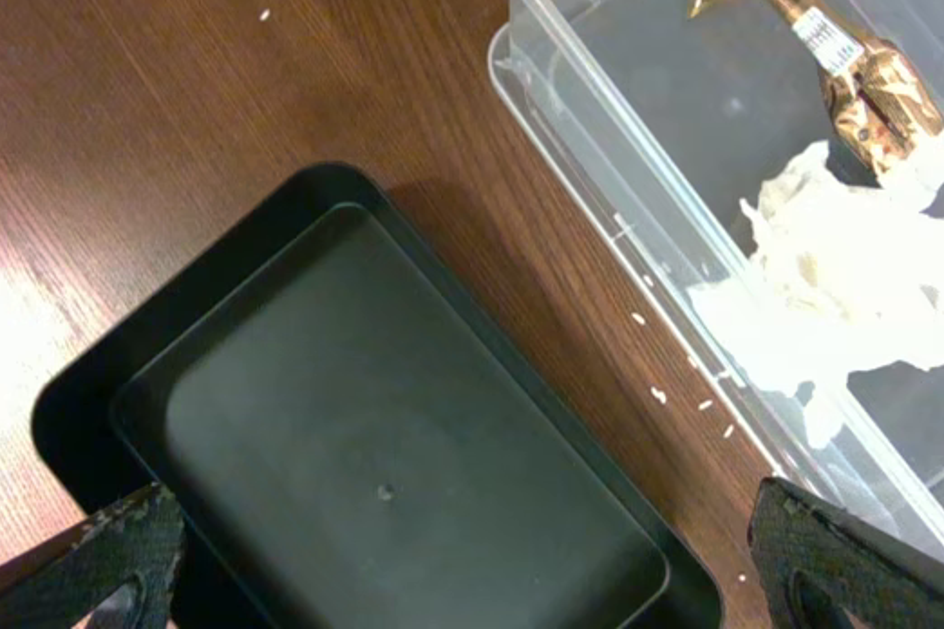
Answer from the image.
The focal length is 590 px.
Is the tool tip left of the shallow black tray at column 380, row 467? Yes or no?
no
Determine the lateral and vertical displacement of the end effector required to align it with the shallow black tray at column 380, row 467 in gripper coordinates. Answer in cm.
4.5 centimetres to the left, then 12.9 centimetres down
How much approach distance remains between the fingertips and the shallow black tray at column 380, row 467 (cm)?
15.6 centimetres
